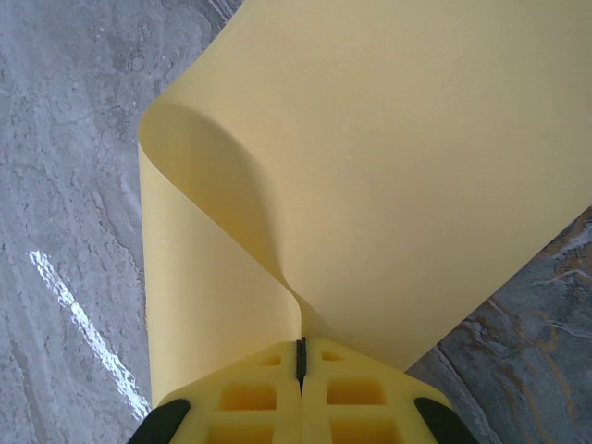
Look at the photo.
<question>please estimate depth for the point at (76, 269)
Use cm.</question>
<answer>11.7 centimeters</answer>
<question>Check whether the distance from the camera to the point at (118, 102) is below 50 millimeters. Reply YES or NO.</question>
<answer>NO</answer>
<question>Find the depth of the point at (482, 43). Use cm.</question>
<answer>7.9 centimeters</answer>
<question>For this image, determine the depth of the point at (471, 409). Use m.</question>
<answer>0.085 meters</answer>
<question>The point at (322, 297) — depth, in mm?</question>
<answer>93 millimeters</answer>
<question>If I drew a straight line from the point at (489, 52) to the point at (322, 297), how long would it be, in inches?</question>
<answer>2.7 inches</answer>
